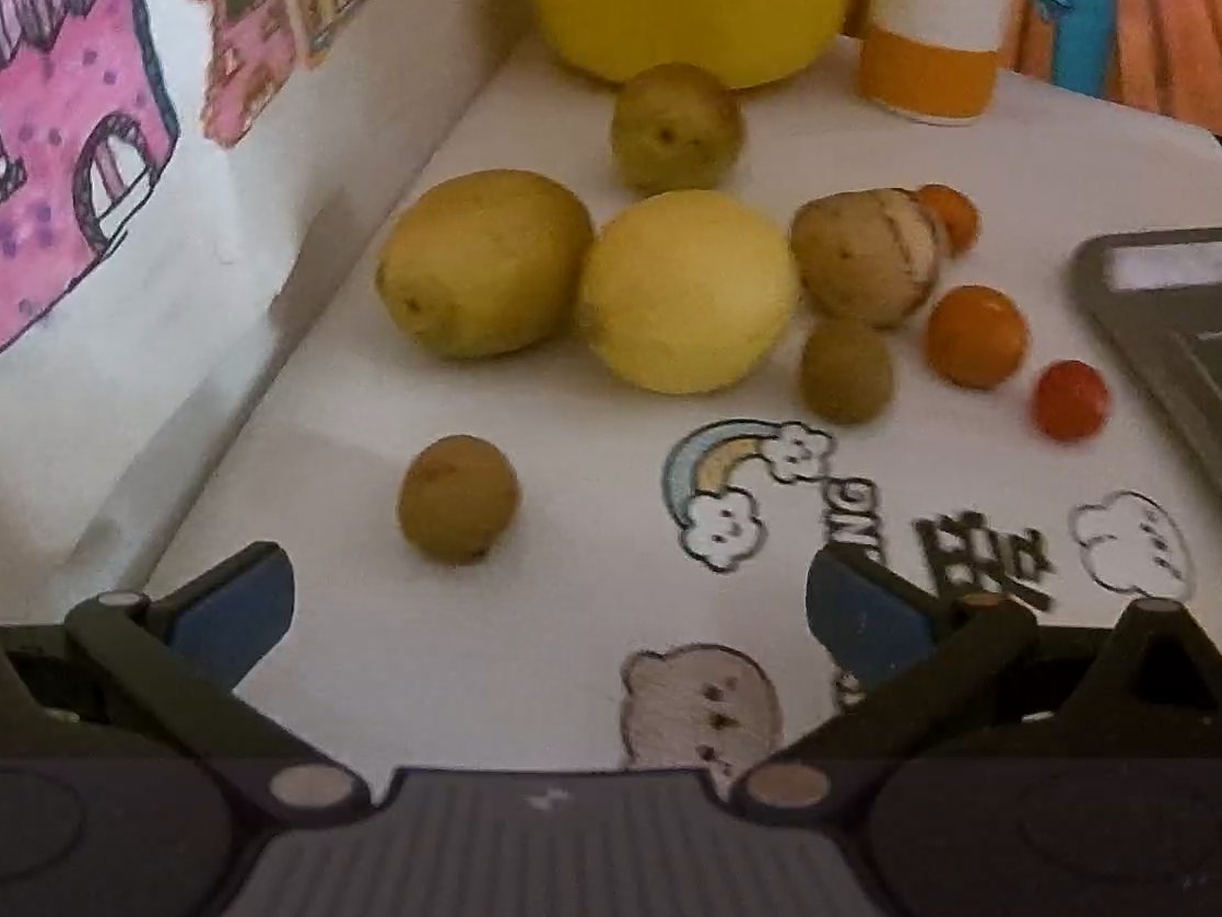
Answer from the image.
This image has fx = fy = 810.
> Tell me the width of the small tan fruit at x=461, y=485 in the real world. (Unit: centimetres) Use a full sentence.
The width of the small tan fruit at x=461, y=485 is 2.5 cm.
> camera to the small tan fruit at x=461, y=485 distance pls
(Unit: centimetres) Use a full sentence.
The photo places the small tan fruit at x=461, y=485 at a depth of 17.5 cm.
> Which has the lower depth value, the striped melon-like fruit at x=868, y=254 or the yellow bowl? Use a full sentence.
Between the striped melon-like fruit at x=868, y=254 and the yellow bowl, the one more in the foreground is the striped melon-like fruit.
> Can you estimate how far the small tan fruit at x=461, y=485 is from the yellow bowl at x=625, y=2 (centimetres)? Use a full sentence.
distance from the yellow bowl at x=625, y=2 to the small tan fruit at x=461, y=485 is roughly 25.9 cm
